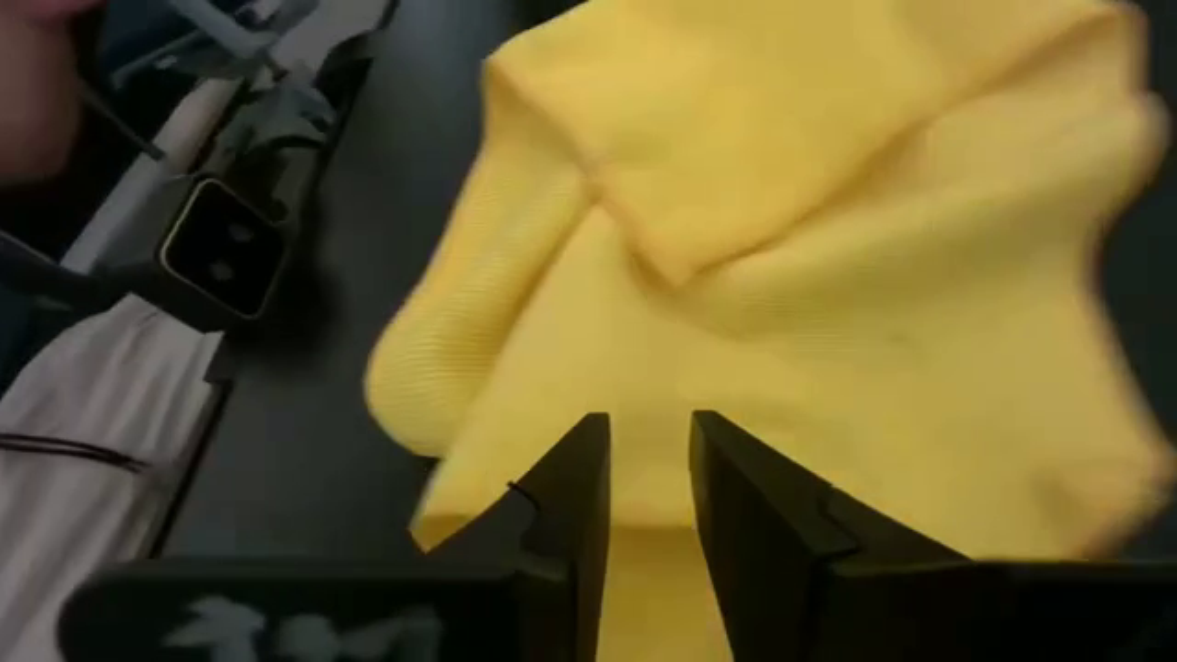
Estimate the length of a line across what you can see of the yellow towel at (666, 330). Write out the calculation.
Physical size ≈ 19.1 cm
Edges: (388, 330), (1108, 330)
Size in pixels = 1108 − 388 = 720 px
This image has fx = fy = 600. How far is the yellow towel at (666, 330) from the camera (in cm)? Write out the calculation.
Distance = focal length × physical size ÷ size in pixels = 600 × 19.1 ÷ 720 = 15.9 cm
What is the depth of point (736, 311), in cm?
15.6
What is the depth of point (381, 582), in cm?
3.5
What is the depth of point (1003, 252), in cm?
15.0
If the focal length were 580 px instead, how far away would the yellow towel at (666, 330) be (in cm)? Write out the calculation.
Distance = focal length × physical size ÷ size in pixels = 580 × 19.1 ÷ 720 = 15.4 cm
